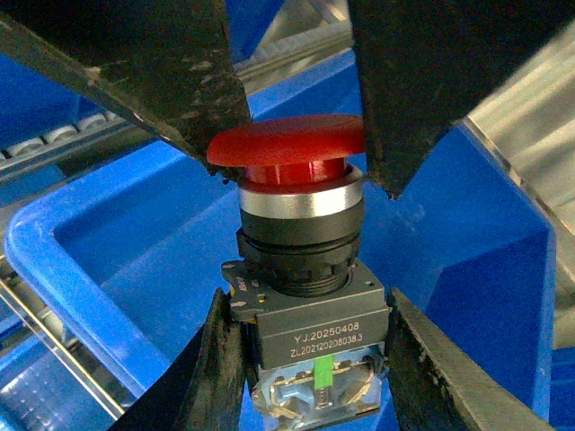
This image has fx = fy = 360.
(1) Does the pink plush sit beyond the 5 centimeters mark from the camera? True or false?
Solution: This photo doesn't show any pink plush.
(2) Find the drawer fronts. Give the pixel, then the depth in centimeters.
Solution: I'd need a view that shows the drawer fronts, and this one doesn't.
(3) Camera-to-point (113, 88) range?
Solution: Maybe 6.7 centimeters.
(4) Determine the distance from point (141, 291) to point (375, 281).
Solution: Best guess: 28.5 centimeters.
